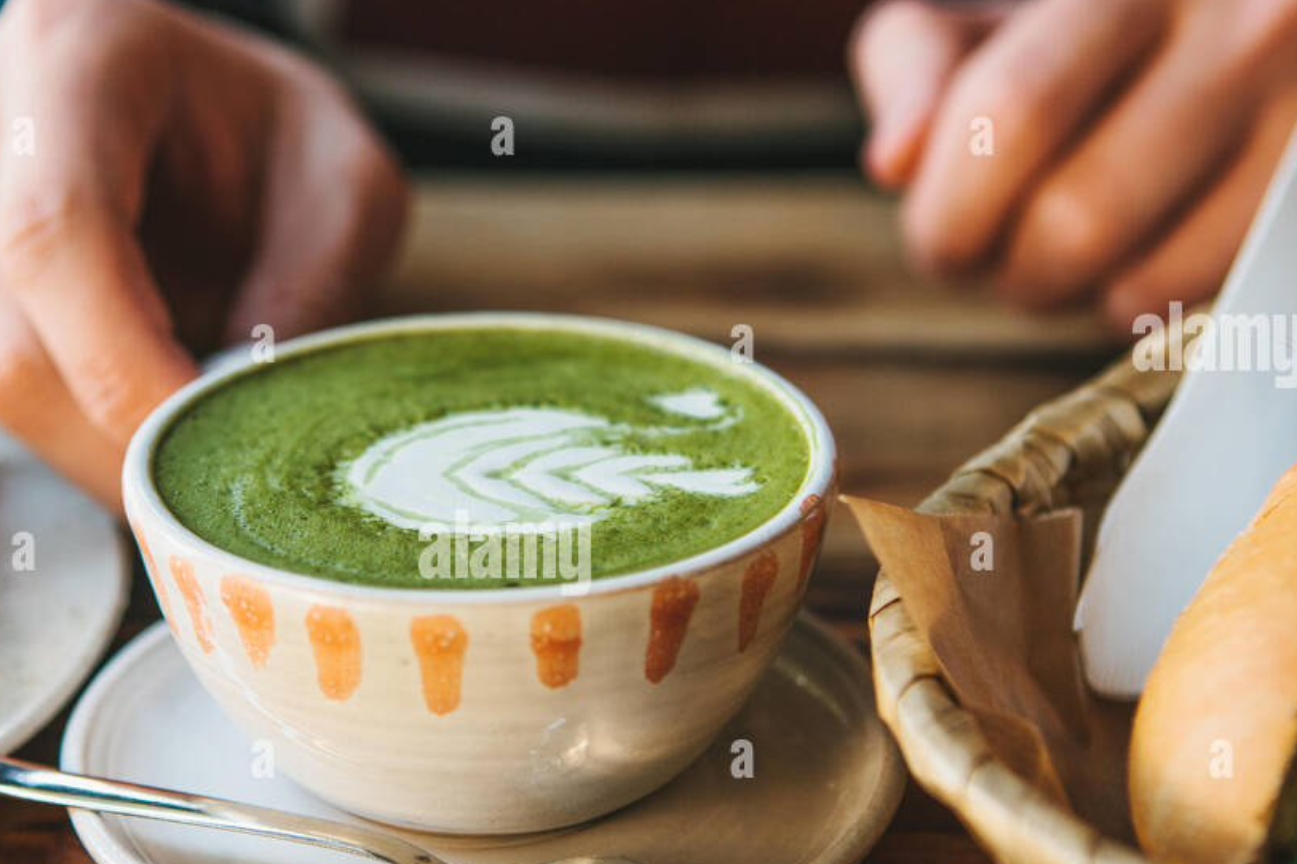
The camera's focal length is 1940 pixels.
Seen from the camera, which is farther off, the ceramic cup or the white paper napkin at x=1240, y=403?
=> The white paper napkin.
Work out which of the green matcha latte and the spot at pixel x=575, y=657 is closer to the camera.
=> The spot at pixel x=575, y=657.
What's the distance between the brown parchment paper at x=1010, y=642 and the green matcha latte at x=483, y=457, in centimetres?
=> 10.4 cm.
If I drew a straight line from the spot at pixel x=575, y=657 to the white paper napkin at x=1240, y=403, how long would it be, in centimetres?
=> 16.8 cm.
Depth estimate for the brown parchment paper, please. Use centimetres.
=> 34.9 cm.
depth from camera for the spot at pixel x=590, y=695
Use centimetres.
=> 31.9 cm.
